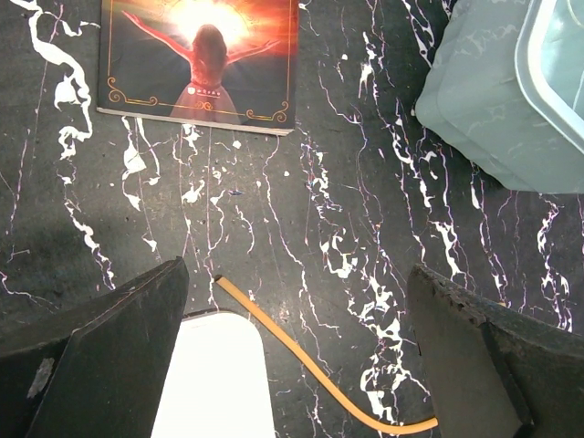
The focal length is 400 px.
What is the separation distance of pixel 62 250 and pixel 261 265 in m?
0.145

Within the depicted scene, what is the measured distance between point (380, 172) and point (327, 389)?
0.207 m

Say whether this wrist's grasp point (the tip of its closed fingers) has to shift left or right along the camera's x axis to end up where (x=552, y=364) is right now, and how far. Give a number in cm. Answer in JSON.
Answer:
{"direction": "right", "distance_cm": 4.1}

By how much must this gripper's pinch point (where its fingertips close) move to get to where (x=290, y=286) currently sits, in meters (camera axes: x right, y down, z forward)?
(-0.002, 0.039, 0.191)

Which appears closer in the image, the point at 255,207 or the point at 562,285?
the point at 255,207

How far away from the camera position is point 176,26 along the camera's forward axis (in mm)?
294

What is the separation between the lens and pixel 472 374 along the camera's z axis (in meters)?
0.091

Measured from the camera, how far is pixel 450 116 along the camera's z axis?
1.146 ft

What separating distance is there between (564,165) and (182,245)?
327 millimetres

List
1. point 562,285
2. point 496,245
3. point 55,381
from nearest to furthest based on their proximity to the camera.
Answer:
1. point 55,381
2. point 496,245
3. point 562,285

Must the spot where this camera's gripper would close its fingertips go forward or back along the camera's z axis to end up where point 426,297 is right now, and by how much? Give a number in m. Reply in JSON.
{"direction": "back", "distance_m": 0.024}

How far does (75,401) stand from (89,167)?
0.772 ft

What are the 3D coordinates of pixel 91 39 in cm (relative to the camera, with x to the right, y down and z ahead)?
(-14.1, -12.6, 28.0)

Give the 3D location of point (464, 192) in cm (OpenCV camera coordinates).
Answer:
(18.7, -2.9, 42.5)

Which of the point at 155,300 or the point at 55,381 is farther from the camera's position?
the point at 155,300

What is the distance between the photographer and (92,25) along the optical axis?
0.919ft

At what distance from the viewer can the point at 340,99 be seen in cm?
36.3

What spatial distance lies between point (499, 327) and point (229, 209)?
10.06 inches

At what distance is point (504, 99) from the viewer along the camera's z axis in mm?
286

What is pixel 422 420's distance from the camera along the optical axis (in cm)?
39.6

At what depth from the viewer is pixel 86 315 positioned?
0.307 ft

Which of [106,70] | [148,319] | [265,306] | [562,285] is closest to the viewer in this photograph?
[148,319]

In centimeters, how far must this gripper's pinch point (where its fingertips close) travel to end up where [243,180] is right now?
18.6

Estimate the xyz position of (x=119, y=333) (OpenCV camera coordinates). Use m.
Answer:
(-0.042, 0.028, 0.095)

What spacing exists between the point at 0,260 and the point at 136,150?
0.113 m

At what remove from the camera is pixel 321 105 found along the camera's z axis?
35.4 cm

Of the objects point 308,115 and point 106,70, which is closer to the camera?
point 106,70
